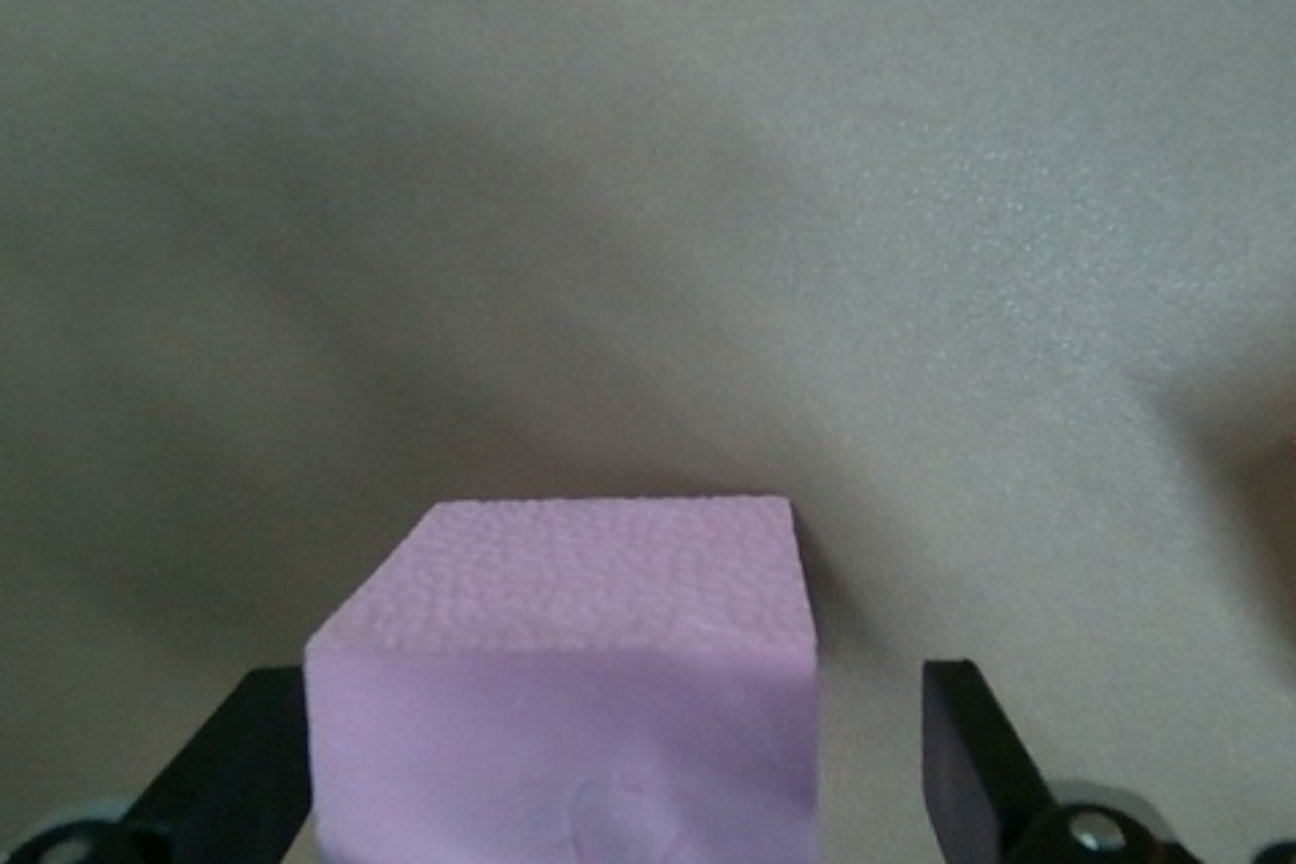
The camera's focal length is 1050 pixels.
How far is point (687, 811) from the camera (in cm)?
11.6
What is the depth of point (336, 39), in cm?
16.8
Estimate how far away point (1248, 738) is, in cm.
17.9
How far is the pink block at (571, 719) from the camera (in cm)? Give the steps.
True size ≈ 5.6 cm
Edge pixels: (311, 719), (816, 719)
Apparent size = 816 - 311 = 505 px
Distance from the camera = focal length × true size / apparent size = 1050 × 5.6 / 505 = 11.6 cm
